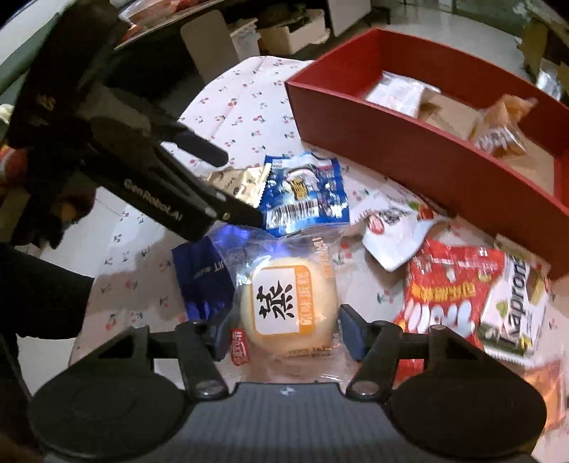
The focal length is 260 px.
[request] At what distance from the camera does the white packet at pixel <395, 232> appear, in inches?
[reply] 6.6
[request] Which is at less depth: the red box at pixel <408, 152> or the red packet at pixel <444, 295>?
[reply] red packet
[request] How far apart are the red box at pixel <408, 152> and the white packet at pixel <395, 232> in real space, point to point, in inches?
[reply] 2.4
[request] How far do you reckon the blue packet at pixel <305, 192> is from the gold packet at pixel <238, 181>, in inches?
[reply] 2.6
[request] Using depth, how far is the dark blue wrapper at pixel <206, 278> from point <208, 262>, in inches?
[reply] 0.5
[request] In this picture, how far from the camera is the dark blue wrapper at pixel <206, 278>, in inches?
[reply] 7.5
